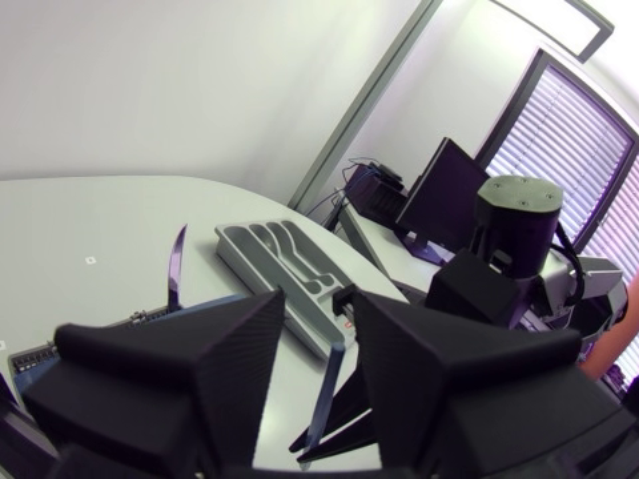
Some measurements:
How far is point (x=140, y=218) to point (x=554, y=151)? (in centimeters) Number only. 265.9
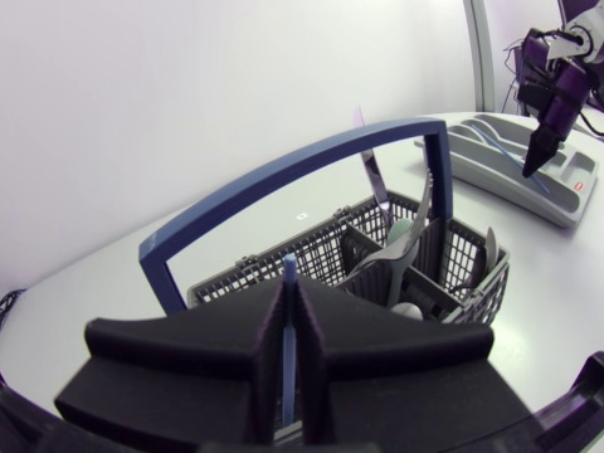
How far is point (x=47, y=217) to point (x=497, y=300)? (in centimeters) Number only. 83.5
